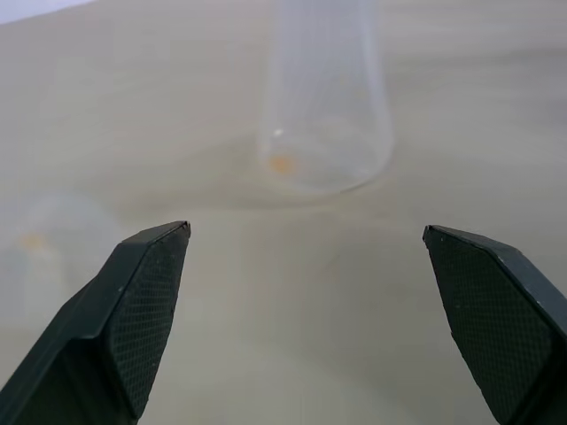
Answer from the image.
Query: If you measured straight from the point at (x=132, y=338) to the point at (x=172, y=271) with a ruler, what would you get? Tell me briefly.
Result: Straight line: 0.024 meters.
Query: how far is it the point at (x=147, y=368) to the point at (x=502, y=349)
Tell me briefly.
Result: Approximately 0.071 meters.
Query: Please report the distance between the lens and the point at (x=132, y=338). Tell me briefly.
Result: Approximately 0.064 meters.
